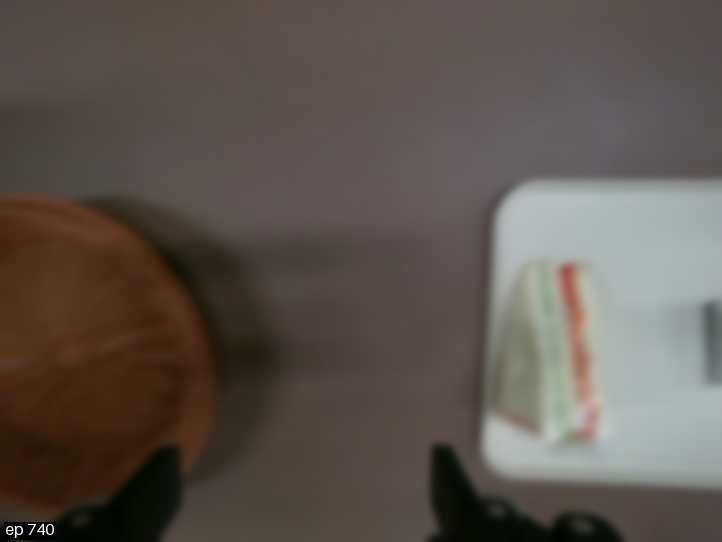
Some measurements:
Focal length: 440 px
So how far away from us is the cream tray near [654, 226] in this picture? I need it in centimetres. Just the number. 35.7
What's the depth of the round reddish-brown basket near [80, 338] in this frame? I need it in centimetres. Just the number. 40.3
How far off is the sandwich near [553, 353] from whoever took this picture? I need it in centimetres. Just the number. 37.2
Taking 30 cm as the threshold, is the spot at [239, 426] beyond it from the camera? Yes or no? Yes.
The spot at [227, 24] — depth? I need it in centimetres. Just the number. 36.0
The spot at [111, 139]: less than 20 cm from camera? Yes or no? No.
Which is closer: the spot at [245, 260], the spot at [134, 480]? spot at [134, 480]
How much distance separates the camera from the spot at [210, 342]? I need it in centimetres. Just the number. 40.8
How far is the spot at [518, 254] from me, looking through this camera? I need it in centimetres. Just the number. 36.8
